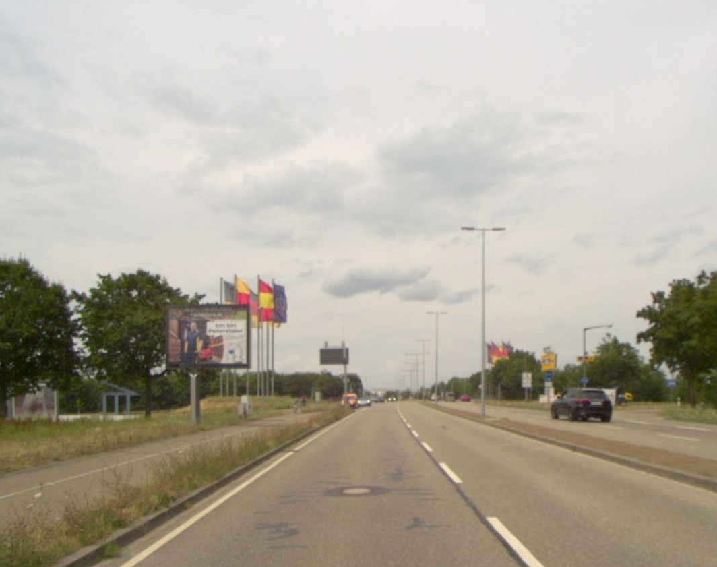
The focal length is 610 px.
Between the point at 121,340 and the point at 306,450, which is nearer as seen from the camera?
the point at 306,450

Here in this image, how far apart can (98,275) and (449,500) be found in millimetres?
48342

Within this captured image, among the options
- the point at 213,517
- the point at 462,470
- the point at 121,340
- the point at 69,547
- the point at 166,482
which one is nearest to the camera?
the point at 69,547

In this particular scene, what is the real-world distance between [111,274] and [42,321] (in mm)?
6706

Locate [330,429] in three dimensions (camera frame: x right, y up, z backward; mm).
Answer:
(-1312, -6863, -28287)

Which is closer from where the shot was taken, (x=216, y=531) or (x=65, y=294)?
(x=216, y=531)

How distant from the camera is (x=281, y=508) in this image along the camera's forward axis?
347 inches

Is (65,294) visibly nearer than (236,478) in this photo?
No

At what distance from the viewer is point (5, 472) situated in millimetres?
11795

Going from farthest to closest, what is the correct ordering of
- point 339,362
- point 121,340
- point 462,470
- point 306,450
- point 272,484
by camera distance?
point 339,362
point 121,340
point 306,450
point 462,470
point 272,484

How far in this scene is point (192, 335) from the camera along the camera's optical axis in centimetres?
2743

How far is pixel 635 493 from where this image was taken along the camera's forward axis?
30.4 feet

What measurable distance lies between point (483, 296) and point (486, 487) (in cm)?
2360

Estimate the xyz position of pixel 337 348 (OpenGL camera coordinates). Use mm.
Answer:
(-1858, -5998, -55667)

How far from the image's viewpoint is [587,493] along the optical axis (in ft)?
30.8

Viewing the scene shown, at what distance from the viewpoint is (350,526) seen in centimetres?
738

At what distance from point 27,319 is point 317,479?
138 ft

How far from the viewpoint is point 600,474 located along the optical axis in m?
11.4

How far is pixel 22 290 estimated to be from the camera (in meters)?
47.7

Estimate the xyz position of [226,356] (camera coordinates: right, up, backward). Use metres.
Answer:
(-5.83, -3.30, -27.17)

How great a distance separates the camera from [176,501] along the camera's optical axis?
878 centimetres

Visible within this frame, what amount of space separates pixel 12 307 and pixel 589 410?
1646 inches

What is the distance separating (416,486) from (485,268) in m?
24.3
